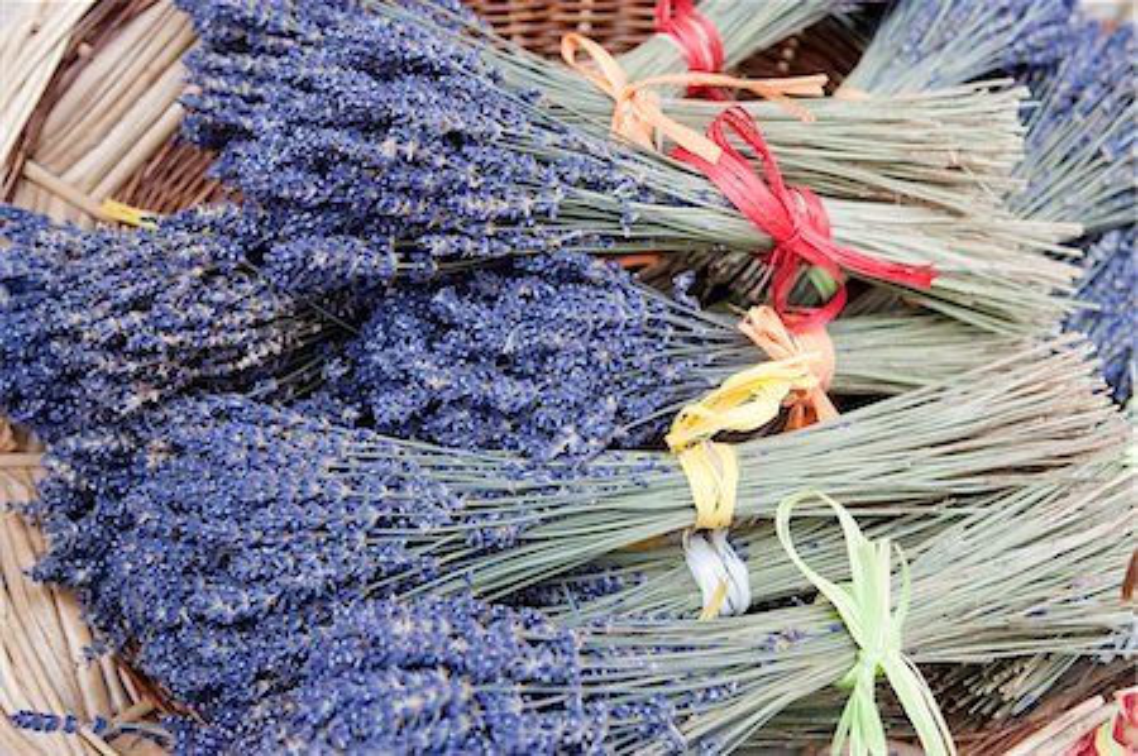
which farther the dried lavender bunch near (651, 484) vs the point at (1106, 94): the point at (1106, 94)
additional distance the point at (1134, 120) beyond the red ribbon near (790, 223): 11.3 centimeters
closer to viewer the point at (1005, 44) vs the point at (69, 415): the point at (69, 415)
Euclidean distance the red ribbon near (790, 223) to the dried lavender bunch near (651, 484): 10.5 centimeters
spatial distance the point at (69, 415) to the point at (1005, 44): 38.0 centimeters
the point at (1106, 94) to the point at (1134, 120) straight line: 1.6 centimeters
